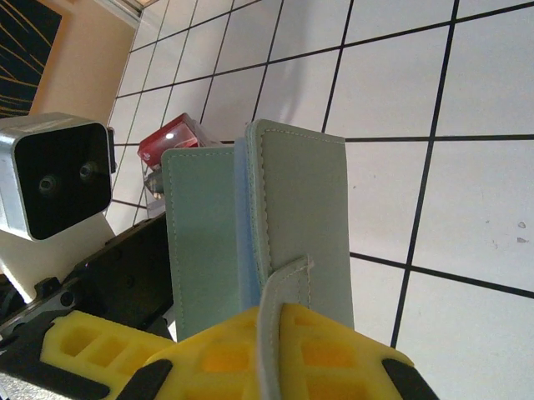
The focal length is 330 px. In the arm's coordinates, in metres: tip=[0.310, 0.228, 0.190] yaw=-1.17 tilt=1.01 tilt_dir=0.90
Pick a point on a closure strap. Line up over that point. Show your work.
Closure strap: pixel (287, 280)
Where the gripper would land: (432, 327)
Gap right in the picture ≈ 0.002 m
Gap up in the picture ≈ 0.013 m
Picture right, in the arm's axes = (cos(yaw), sin(yaw)) = (cos(-1.17), sin(-1.17)) = (0.390, -0.921)
Picture up, in the arm's axes = (-sin(yaw), cos(yaw)) = (0.921, 0.390)
Move = gap right × picture right + gap up × picture up = 0.002 × (0.390, -0.921) + 0.013 × (0.921, 0.390) = (0.013, 0.003) m
Target = tip + move = (0.310, 0.228) + (0.013, 0.003) = (0.323, 0.231) m
Length of the move = √(0.013² + 0.003²) = 0.013 m
Lined up before the move (within 0.02 m)? 0.013 < 0.02, so yes
